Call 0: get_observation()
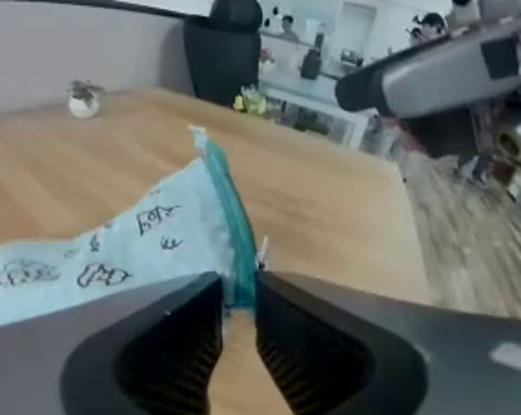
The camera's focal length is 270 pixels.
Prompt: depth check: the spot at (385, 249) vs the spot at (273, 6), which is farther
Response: spot at (273, 6)

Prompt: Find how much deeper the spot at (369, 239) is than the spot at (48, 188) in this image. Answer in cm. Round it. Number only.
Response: 8

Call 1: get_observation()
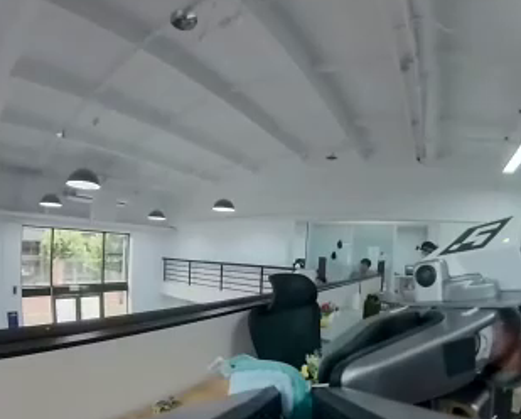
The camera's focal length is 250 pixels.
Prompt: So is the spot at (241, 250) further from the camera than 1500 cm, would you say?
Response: no

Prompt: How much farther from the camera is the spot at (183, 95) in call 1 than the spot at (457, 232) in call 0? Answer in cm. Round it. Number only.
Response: 209

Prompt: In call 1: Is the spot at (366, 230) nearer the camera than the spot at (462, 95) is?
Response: no

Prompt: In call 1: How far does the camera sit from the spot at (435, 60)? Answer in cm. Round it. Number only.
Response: 230

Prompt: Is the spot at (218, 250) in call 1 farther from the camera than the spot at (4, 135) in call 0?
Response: yes

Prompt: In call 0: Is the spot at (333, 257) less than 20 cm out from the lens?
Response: no

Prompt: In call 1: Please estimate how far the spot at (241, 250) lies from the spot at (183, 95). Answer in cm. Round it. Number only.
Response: 369

